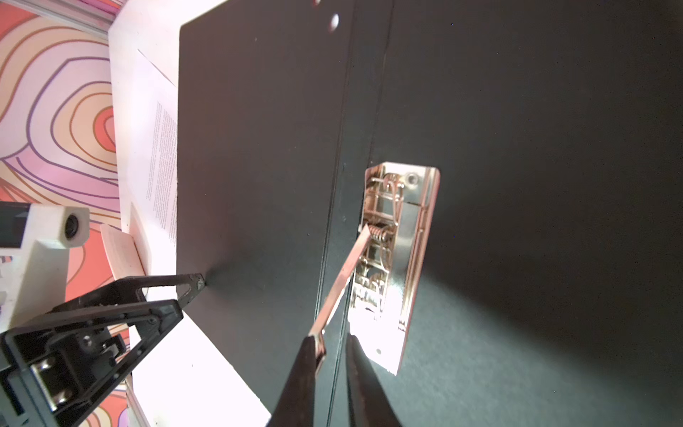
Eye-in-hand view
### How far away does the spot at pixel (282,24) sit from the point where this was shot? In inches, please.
Approx. 6.2 inches

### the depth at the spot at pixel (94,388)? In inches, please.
Approx. 5.8 inches

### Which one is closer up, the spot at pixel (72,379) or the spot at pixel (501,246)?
The spot at pixel (501,246)

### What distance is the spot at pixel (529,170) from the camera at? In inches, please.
Approx. 3.4 inches

